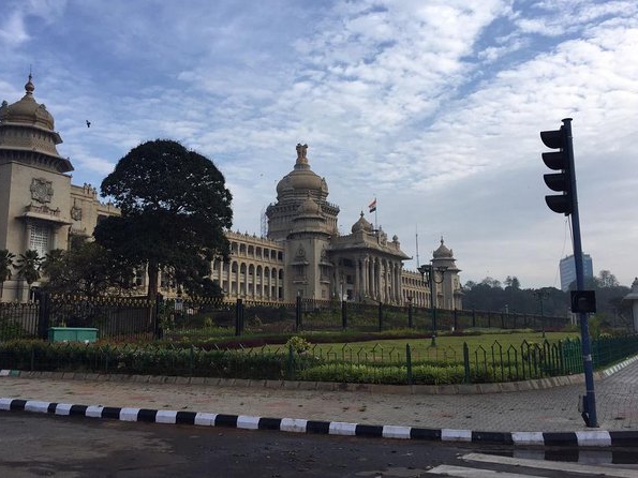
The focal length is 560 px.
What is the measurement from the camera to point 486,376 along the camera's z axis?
11931 millimetres

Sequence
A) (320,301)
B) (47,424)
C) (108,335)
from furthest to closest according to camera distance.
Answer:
(320,301) > (108,335) > (47,424)

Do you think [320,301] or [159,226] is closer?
[159,226]

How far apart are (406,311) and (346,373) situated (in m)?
37.9

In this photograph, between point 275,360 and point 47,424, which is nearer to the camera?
point 47,424

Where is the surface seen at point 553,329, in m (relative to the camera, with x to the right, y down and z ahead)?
(23.04, 8.90, 55.60)

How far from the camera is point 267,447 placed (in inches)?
290

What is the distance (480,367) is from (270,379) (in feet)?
15.4

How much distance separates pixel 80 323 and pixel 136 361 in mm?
7503

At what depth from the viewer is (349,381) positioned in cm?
1234

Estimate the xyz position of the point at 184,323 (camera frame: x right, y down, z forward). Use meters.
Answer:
(-6.80, 4.27, 28.47)

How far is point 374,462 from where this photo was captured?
6.58 m

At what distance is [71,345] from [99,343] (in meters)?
2.12

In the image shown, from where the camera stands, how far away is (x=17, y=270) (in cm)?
4713

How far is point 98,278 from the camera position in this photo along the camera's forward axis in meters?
35.7

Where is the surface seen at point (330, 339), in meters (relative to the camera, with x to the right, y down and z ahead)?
(0.57, 4.86, 27.31)

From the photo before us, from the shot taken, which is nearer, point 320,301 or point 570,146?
point 570,146

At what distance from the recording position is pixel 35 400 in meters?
10.9

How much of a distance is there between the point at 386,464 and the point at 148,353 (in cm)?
924

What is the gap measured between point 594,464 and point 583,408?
190 cm

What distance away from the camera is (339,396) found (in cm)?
1155

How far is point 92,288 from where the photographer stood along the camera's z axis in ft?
118

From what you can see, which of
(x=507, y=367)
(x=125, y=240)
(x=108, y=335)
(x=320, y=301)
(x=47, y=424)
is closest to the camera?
(x=47, y=424)
